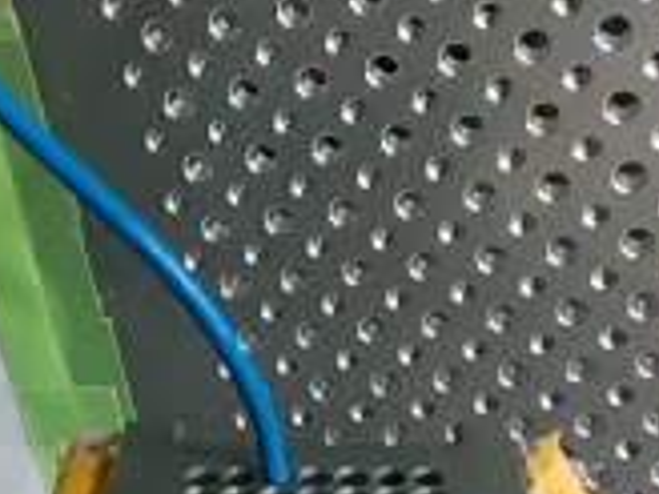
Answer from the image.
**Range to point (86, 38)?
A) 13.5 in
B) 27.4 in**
A) 13.5 in

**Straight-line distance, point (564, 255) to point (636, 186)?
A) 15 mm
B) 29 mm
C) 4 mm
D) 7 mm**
B) 29 mm

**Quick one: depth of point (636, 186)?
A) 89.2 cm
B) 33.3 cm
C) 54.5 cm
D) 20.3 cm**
B) 33.3 cm

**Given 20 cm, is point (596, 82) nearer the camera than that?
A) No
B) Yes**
A) No

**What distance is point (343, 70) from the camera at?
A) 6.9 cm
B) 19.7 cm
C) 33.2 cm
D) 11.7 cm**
C) 33.2 cm

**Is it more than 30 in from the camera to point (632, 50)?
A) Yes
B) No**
B) No

